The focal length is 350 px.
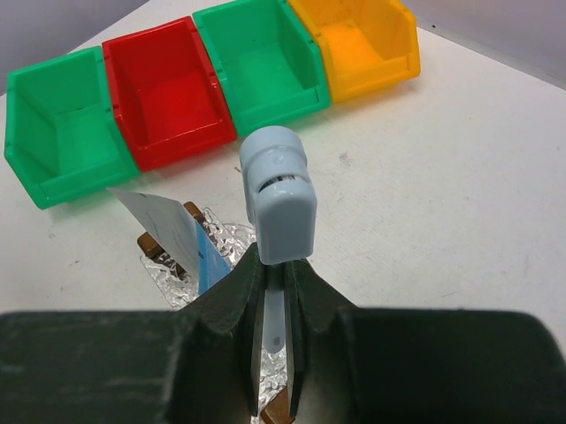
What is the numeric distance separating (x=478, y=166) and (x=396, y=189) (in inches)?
3.89

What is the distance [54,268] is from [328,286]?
0.39 metres

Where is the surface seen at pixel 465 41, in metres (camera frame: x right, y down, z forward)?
(0.273, -0.252, 0.511)

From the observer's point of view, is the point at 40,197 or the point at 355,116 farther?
the point at 355,116

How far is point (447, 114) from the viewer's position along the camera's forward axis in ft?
1.42

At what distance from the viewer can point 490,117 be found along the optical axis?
16.74 inches

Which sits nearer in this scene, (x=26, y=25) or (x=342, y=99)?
(x=342, y=99)

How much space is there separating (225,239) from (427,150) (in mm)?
258

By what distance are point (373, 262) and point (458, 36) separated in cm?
39.4

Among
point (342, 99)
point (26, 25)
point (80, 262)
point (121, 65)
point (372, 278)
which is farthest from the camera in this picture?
point (26, 25)

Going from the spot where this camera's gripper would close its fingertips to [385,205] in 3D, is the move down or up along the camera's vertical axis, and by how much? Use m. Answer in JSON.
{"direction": "up", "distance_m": 0.025}

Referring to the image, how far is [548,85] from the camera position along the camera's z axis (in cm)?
44.0

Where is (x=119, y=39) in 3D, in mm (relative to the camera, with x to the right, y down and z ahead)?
(-204, -217, 436)

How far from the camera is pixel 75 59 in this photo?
1.433ft

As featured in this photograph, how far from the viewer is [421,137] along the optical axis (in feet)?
1.38

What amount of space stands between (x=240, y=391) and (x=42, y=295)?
0.40m

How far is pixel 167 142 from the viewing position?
399mm

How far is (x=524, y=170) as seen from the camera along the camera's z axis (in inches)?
15.22

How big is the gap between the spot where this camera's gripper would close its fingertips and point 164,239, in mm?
129

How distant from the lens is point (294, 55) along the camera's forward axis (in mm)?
462

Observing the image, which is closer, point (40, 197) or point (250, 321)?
point (250, 321)

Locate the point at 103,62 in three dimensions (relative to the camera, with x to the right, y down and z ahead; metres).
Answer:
(-0.217, -0.182, 0.421)

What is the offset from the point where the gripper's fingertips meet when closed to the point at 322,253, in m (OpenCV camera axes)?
(0.046, 0.025, 0.214)

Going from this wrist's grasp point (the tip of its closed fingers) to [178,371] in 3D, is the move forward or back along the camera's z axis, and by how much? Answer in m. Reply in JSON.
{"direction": "back", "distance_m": 0.117}

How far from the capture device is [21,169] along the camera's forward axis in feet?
1.22

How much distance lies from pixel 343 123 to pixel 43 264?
1.285ft

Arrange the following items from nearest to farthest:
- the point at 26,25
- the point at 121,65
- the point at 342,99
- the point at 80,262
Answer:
the point at 80,262
the point at 342,99
the point at 121,65
the point at 26,25
